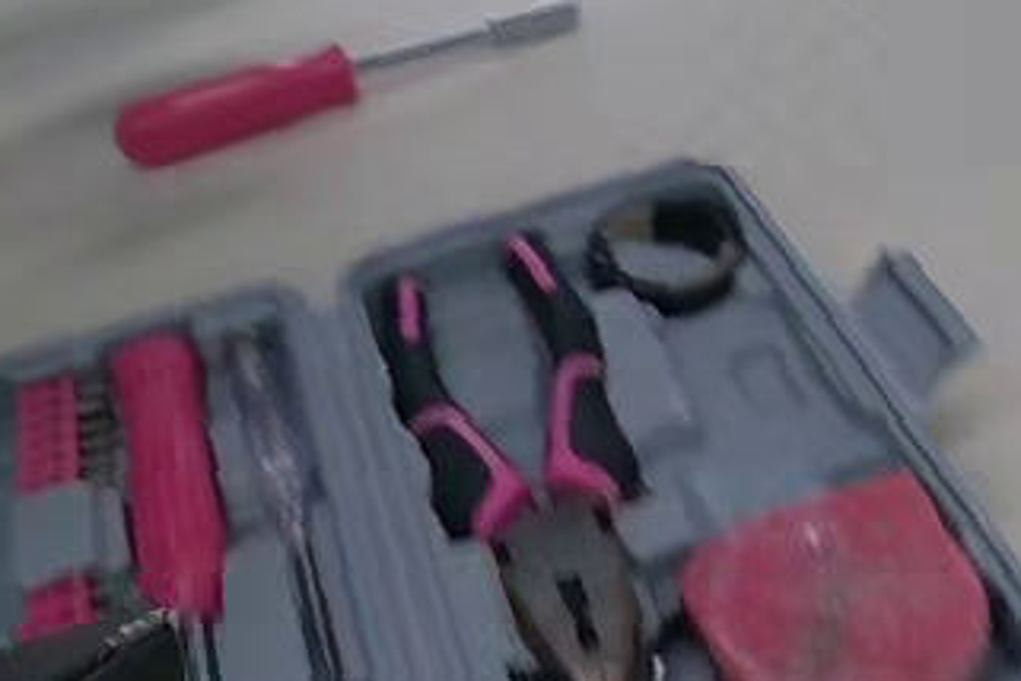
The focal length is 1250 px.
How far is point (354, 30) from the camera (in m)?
0.49
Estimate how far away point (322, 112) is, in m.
0.45
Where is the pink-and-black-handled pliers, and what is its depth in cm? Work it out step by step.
Pixel: (567, 583)
Edge pixels: (444, 526), (636, 468)
Size in pixels = √((636 - 444)² + (526 - 468)²) = 201 px
Actual size ≈ 4.7 cm
Distance from the camera = focal length · actual size / size in pixels = 1250 · 4.7 / 201 = 29.2 cm
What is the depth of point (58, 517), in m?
0.31
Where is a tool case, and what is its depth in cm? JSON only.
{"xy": [768, 396], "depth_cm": 31.0}
